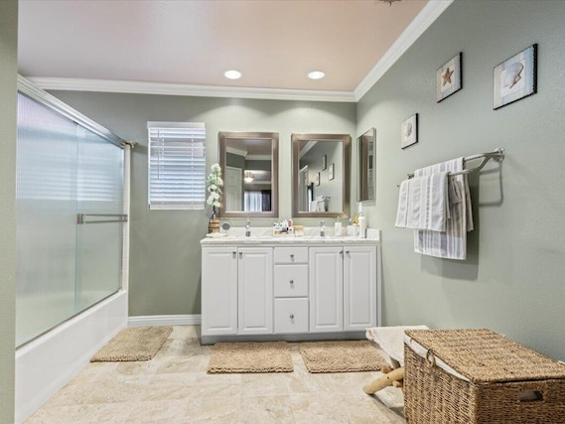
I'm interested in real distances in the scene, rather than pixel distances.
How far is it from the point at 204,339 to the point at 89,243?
1.22 m

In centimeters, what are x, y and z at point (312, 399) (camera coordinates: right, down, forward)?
(17, 111, 174)

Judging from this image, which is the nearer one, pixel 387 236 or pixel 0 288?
pixel 0 288

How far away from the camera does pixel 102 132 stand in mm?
2432

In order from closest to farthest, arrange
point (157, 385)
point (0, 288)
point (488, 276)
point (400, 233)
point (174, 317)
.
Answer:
point (0, 288), point (488, 276), point (157, 385), point (400, 233), point (174, 317)

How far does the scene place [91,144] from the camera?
236cm

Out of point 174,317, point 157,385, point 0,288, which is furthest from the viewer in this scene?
point 174,317

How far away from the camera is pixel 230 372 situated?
2019 millimetres

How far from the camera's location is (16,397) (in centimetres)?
149

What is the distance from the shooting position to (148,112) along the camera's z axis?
2.95 meters

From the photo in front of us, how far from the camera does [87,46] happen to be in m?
2.22

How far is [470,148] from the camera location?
1540 millimetres

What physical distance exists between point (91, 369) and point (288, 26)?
275 centimetres

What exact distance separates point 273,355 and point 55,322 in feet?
4.93

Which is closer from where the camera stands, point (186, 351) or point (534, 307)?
point (534, 307)

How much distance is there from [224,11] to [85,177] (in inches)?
62.7

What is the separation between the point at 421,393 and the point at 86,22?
2882 mm

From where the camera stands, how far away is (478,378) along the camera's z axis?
0.94 metres

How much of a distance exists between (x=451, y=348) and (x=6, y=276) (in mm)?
1783

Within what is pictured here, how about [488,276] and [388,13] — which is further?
[388,13]

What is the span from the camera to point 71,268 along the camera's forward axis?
6.89ft

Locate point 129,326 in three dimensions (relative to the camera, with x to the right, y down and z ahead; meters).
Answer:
(-1.51, 1.13, 2.88)

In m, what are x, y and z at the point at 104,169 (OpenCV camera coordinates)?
(-1.56, -0.37, 2.55)
